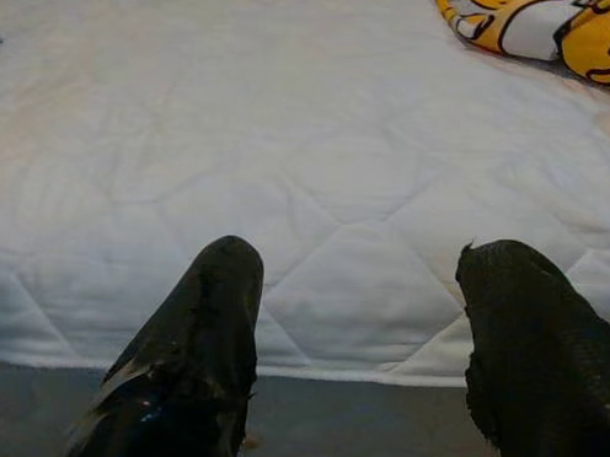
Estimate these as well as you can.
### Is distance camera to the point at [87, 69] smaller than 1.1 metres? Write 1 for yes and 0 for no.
1

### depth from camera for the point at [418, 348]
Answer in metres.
~0.378 metres

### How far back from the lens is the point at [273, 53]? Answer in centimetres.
~62.1 centimetres

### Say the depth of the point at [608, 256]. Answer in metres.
~0.375 metres

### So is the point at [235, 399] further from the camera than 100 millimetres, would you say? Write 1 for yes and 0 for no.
0

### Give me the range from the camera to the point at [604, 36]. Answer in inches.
~18.8 inches

